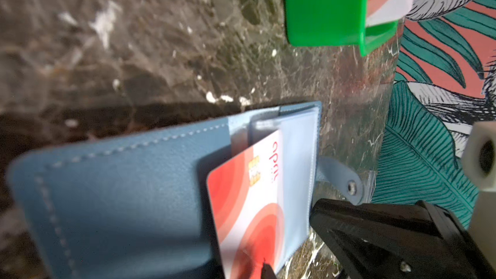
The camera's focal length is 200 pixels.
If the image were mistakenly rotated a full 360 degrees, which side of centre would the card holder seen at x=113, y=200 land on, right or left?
left
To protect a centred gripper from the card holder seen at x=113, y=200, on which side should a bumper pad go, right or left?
left
